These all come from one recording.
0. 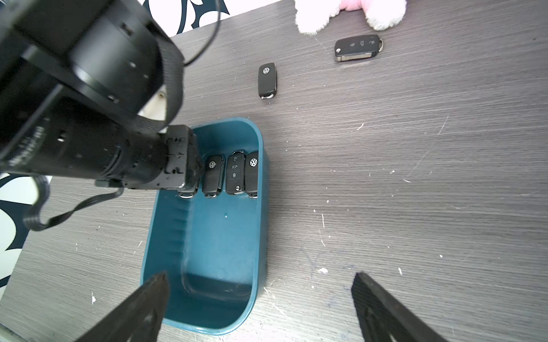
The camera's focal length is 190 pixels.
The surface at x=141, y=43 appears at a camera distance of 11cm.
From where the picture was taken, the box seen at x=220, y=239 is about 30cm away.
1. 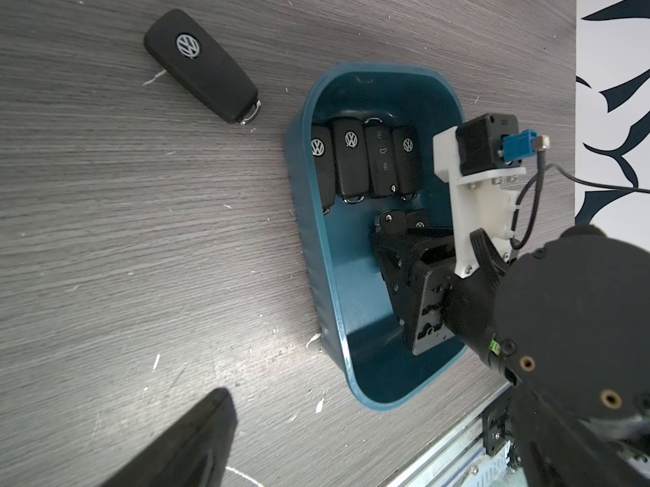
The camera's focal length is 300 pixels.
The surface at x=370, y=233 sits 29cm from the camera.
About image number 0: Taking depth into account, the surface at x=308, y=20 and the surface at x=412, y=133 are 26cm apart.
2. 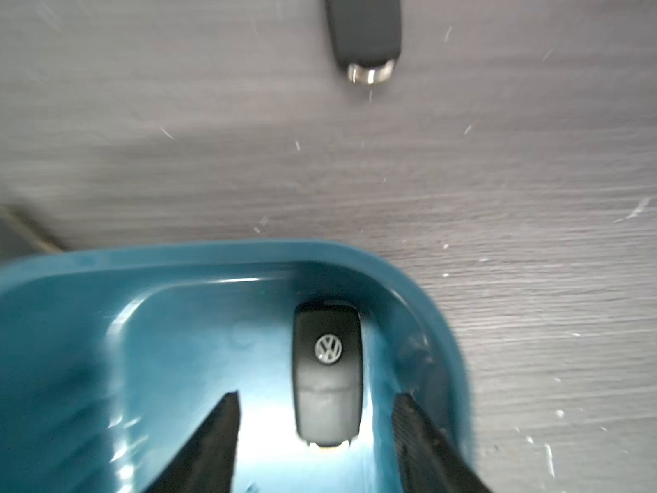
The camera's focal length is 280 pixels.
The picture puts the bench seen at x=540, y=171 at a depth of 15cm.
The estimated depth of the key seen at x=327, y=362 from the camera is 12cm.
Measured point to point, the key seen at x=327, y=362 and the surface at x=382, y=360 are 3cm apart.
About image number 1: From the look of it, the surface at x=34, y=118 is 18cm from the camera.
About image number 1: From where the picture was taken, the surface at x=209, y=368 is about 23cm away.
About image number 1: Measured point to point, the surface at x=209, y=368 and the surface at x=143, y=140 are 15cm apart.
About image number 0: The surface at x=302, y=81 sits 34cm from the camera.
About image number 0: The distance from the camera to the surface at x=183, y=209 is 32cm.
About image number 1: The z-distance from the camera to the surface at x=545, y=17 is 44cm.
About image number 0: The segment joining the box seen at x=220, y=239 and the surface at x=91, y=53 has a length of 25cm.
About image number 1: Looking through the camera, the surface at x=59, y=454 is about 20cm away.
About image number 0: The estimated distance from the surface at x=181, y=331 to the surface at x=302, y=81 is 42cm.
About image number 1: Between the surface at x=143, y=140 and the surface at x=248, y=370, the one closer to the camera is the surface at x=143, y=140.
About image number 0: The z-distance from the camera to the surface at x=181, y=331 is 28cm.
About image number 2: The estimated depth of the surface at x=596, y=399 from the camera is 15cm.
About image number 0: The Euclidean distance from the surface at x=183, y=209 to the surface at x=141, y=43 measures 26cm.
